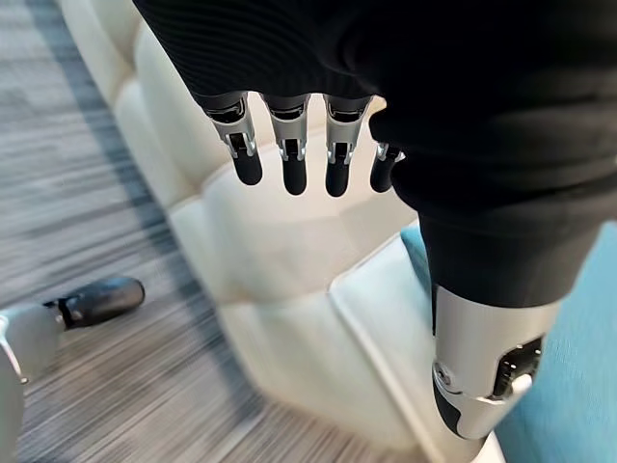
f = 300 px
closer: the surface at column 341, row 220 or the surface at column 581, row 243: the surface at column 581, row 243
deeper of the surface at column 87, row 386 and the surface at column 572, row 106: the surface at column 87, row 386
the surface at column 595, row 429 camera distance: 22.4 cm
